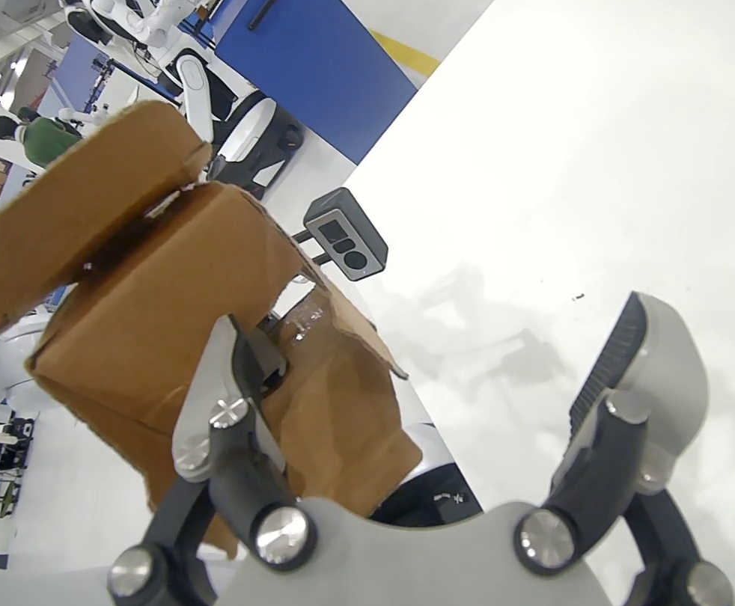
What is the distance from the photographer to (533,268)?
376mm

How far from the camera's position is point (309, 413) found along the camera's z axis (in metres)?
0.162

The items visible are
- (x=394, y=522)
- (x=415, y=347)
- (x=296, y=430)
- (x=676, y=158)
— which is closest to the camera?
(x=296, y=430)

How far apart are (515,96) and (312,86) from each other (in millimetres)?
1096

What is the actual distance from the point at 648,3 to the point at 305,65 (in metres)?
1.177

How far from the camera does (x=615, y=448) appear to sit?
0.065 meters

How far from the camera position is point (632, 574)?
0.247 meters

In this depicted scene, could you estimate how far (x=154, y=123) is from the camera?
0.299ft

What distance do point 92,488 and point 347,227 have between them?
11.777 feet

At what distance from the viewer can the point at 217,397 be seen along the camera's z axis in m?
0.095

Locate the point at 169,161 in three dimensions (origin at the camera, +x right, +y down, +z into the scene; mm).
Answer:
(-50, -37, 97)

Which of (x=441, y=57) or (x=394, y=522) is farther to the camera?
(x=441, y=57)

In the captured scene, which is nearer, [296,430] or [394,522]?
[296,430]

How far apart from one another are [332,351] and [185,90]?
8.887 ft

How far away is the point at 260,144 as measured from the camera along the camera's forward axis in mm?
2386

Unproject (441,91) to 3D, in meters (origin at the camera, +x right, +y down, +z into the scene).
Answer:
(0.128, -0.354, 0.576)

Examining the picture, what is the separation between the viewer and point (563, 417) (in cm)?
31.3

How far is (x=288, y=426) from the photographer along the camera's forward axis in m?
0.164

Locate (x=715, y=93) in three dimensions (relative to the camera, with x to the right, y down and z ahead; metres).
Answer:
(0.343, -0.208, 0.296)

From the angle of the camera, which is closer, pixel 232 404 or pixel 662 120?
pixel 232 404

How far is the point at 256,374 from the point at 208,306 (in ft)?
0.087

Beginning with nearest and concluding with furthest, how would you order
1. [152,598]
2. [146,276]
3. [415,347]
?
1. [152,598]
2. [146,276]
3. [415,347]

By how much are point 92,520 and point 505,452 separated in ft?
11.206
